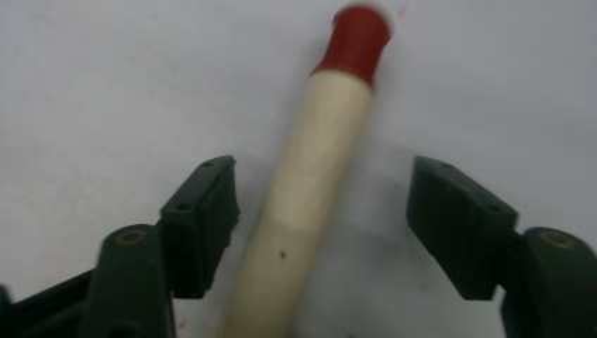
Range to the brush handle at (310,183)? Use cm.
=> 9.8 centimetres
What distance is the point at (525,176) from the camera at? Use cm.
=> 12.0 centimetres
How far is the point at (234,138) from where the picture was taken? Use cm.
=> 11.7 centimetres
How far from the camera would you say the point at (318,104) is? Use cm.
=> 10.3 centimetres
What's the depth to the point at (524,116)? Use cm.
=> 12.5 centimetres
